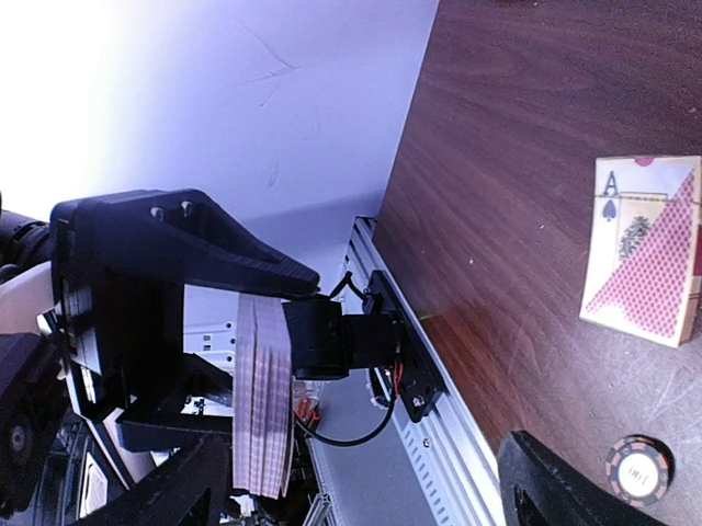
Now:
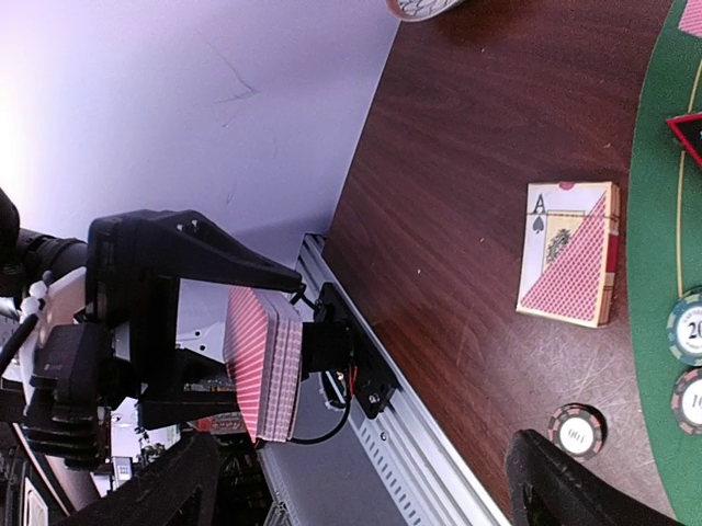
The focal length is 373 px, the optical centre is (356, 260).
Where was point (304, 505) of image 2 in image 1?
[346, 500]
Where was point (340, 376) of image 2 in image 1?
[387, 372]
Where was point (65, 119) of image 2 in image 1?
[95, 109]
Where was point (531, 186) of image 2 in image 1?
[600, 162]
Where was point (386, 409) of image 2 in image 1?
[431, 413]
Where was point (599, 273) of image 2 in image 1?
[684, 276]
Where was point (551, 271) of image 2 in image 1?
[624, 270]
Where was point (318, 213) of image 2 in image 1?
[369, 194]
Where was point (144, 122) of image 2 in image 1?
[176, 105]
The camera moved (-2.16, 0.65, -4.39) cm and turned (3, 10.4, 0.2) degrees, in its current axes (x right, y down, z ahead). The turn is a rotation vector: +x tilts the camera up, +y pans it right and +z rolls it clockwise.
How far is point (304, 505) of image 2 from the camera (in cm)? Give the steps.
Same point in image 1: (346, 500)
Lens distortion: too large to triangulate
Depth by eye ~ 57.3 cm
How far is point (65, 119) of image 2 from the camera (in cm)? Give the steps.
Same point in image 1: (95, 109)
Lens distortion: too large to triangulate
Depth by eye ~ 36.4 cm
